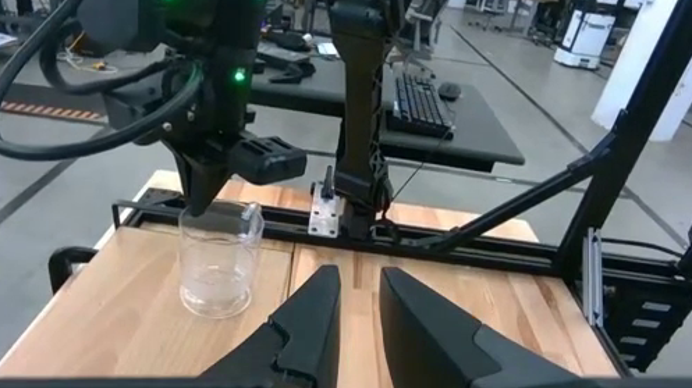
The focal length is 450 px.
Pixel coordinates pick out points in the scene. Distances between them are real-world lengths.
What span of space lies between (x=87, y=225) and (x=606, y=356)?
1964 millimetres

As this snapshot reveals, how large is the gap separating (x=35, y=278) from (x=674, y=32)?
191.8 cm

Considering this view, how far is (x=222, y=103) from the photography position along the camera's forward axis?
34.2cm

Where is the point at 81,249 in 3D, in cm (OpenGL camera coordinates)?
(-36.5, -7.7, -59.7)

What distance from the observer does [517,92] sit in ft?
13.962

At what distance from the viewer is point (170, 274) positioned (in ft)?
1.447

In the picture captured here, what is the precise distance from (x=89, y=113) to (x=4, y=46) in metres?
1.183

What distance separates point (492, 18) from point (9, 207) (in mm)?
5654

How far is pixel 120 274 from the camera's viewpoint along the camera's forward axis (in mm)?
430

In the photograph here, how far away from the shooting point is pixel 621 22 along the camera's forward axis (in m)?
4.894

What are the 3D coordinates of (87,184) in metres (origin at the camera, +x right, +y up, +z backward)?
(-1.304, 0.050, -2.188)

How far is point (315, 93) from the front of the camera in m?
1.052

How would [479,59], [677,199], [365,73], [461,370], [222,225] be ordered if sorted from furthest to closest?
[479,59]
[677,199]
[365,73]
[222,225]
[461,370]

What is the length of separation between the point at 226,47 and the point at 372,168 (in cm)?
37.3

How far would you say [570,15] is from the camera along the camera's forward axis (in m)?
4.927

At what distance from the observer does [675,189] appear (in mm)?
3094

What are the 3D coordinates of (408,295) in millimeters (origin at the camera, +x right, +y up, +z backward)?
(12, -20, -87)

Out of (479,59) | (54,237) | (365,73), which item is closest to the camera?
(365,73)

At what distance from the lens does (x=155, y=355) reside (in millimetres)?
356

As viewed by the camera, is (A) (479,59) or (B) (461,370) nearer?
(B) (461,370)

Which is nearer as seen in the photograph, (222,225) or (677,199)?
(222,225)

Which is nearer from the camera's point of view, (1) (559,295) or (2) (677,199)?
(1) (559,295)

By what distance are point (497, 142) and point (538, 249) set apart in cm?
41.5
